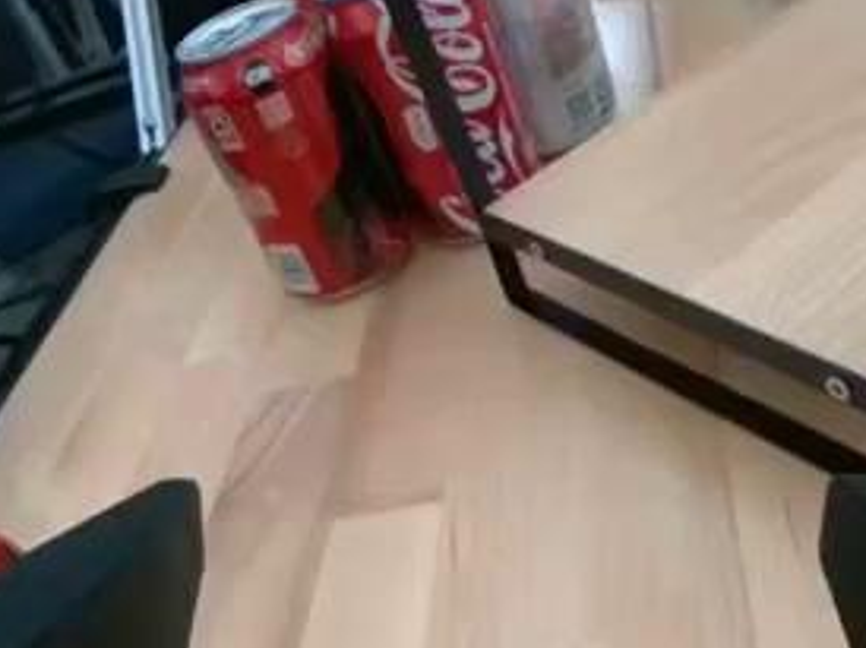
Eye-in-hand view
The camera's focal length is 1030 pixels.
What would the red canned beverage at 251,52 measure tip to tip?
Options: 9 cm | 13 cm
13 cm
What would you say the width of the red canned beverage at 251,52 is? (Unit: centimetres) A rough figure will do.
5 cm
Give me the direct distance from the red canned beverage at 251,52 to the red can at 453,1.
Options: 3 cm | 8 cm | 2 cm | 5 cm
8 cm
